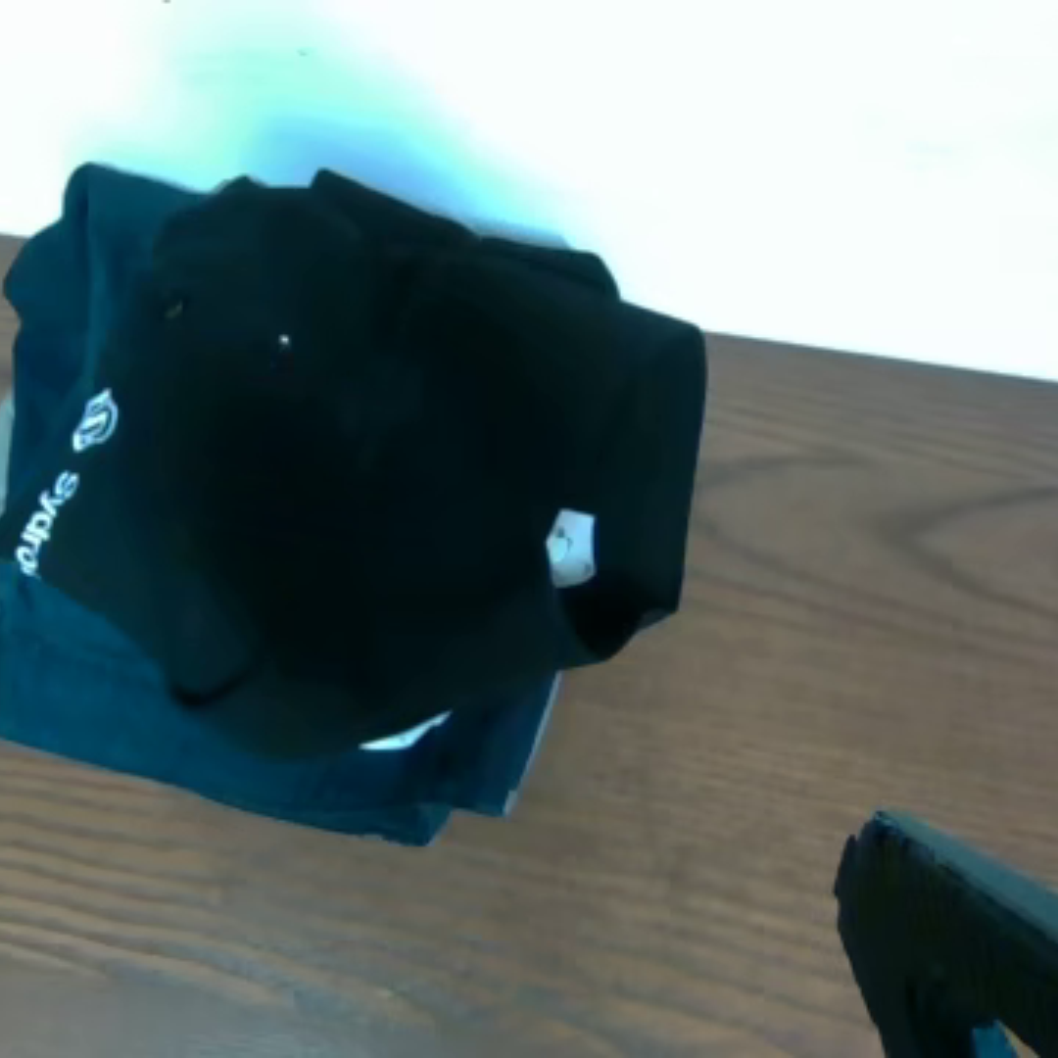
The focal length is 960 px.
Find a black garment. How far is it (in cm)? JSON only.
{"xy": [383, 386], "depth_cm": 35.0}
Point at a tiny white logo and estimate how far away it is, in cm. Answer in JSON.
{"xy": [98, 421], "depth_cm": 33.4}
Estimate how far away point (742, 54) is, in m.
0.358
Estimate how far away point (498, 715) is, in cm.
39.3
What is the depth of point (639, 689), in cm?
44.4
